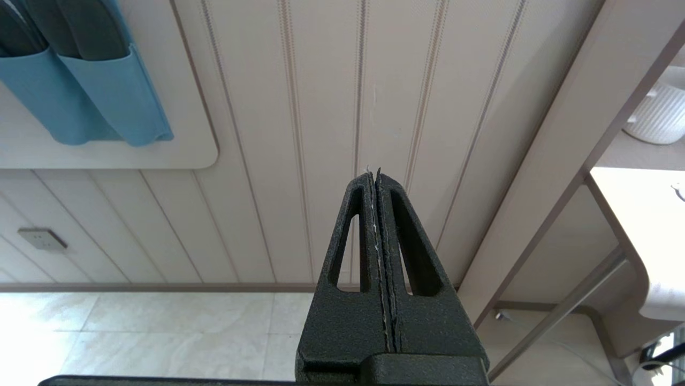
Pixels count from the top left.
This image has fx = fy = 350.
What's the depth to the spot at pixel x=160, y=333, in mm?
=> 1049
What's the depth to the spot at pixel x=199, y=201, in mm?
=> 836
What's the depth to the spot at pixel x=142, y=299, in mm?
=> 1117
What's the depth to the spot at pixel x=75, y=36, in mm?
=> 491
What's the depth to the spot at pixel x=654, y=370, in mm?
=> 976
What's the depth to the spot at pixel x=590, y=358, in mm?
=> 1017
